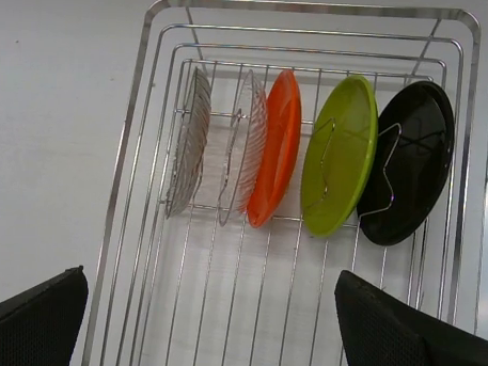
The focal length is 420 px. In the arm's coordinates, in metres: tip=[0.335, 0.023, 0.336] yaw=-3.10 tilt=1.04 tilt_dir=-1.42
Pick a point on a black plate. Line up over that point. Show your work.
Black plate: at (418, 166)
Spot straight below the gripper: (271, 289)
Error right in the picture ≈ 0.129 m
Error up in the picture ≈ 0.101 m
Picture right, in the arm's axes = (cos(yaw), sin(yaw)) = (cos(-3.10), sin(-3.10)) = (-0.999, -0.042)
Picture up, in the arm's axes = (-sin(yaw), cos(yaw)) = (0.042, -0.999)
Move = error right × picture right + error up × picture up = 0.129 × (-0.999, -0.042) + 0.101 × (0.042, -0.999) = (-0.125, -0.106) m
New position = tip + move = (0.335, 0.023) + (-0.125, -0.106) = (0.210, -0.083) m
Length of the move = √((-0.125)² + (-0.106)²) = 0.164 m
Lined up already (within 0.02 m)? 0.164 ≥ 0.02, so no
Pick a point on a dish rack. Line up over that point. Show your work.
Dish rack: at (214, 346)
Spot straight below the gripper: (271, 289)
Error right in the picture ≈ -0.065 m
Error up in the picture ≈ -0.063 m
Picture right, in the arm's axes = (cos(yaw), sin(yaw)) = (cos(-3.10), sin(-3.10)) = (-0.999, -0.042)
Picture up, in the arm's axes = (-sin(yaw), cos(yaw)) = (0.042, -0.999)
Move = error right × picture right + error up × picture up = -0.065 × (-0.999, -0.042) + (-0.063) × (0.042, -0.999) = (0.062, 0.066) m
New position = tip + move = (0.335, 0.023) + (0.062, 0.066) = (0.397, 0.089) m
Length of the move = √(0.062² + 0.066²) = 0.091 m
Lined up already (within 0.02 m)? 0.091 ≥ 0.02, so no
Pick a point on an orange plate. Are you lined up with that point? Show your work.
Orange plate: at (281, 150)
Spot straight below the gripper: (271, 289)
Error right in the picture ≈ 0.018 m
Error up in the picture ≈ 0.109 m
Picture right, in the arm's axes = (cos(yaw), sin(yaw)) = (cos(-3.10), sin(-3.10)) = (-0.999, -0.042)
Picture up, in the arm's axes = (-sin(yaw), cos(yaw)) = (0.042, -0.999)
Move = error right × picture right + error up × picture up = 0.018 × (-0.999, -0.042) + 0.109 × (0.042, -0.999) = (-0.013, -0.110) m
New position = tip + move = (0.335, 0.023) + (-0.013, -0.110) = (0.322, -0.087) m
Length of the move = √((-0.013)² + (-0.110)²) = 0.111 m
Lined up (within 0.02 m)? 0.111 ≥ 0.02, so no
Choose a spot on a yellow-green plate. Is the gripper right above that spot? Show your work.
Yellow-green plate: at (340, 154)
Spot straight below the gripper: (271, 289)
Error right in the picture ≈ 0.068 m
Error up in the picture ≈ 0.118 m
Picture right, in the arm's axes = (cos(yaw), sin(yaw)) = (cos(-3.10), sin(-3.10)) = (-0.999, -0.042)
Picture up, in the arm's axes = (-sin(yaw), cos(yaw)) = (0.042, -0.999)
Move = error right × picture right + error up × picture up = 0.068 × (-0.999, -0.042) + 0.118 × (0.042, -0.999) = (-0.063, -0.121) m
New position = tip + move = (0.335, 0.023) + (-0.063, -0.121) = (0.272, -0.098) m
Length of the move = √((-0.063)² + (-0.121)²) = 0.136 m
Lined up (within 0.02 m)? 0.136 ≥ 0.02, so no
